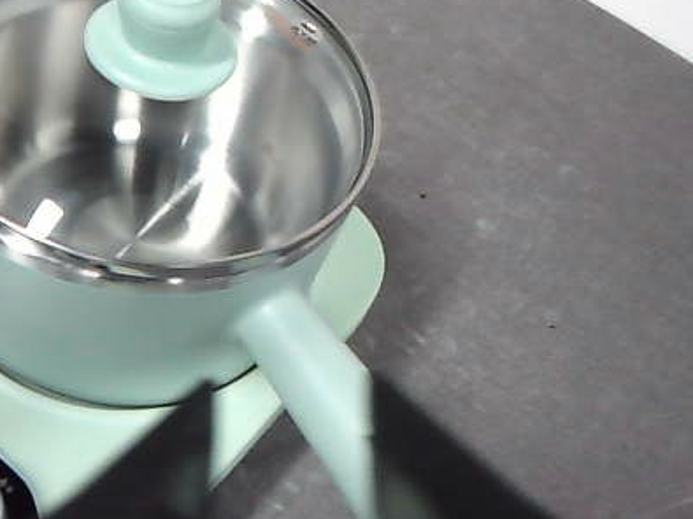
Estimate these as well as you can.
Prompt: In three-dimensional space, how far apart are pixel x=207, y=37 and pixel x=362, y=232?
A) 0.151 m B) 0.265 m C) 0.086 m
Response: A

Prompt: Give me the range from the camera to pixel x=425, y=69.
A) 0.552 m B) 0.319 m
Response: A

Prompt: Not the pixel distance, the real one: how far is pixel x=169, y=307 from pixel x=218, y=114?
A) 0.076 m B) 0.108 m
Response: A

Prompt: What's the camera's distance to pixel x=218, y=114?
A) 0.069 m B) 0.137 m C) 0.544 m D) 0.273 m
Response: D

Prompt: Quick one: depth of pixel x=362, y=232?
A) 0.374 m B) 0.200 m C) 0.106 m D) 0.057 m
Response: A

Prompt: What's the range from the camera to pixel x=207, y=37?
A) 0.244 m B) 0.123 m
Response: A

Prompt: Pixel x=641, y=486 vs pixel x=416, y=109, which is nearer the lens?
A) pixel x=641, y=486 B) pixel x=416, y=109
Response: A

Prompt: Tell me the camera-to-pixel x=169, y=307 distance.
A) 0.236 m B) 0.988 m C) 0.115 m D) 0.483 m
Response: A

